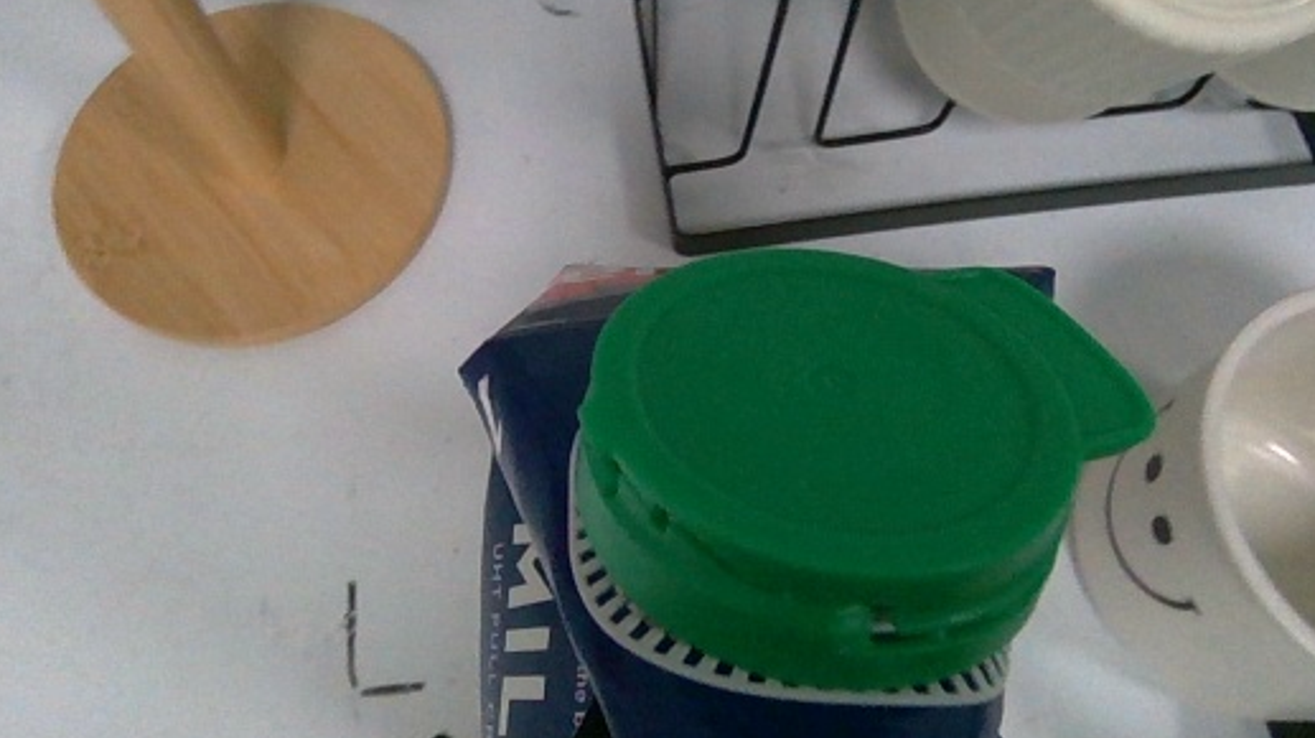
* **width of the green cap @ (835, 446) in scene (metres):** 0.030
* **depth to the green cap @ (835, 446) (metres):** 0.063
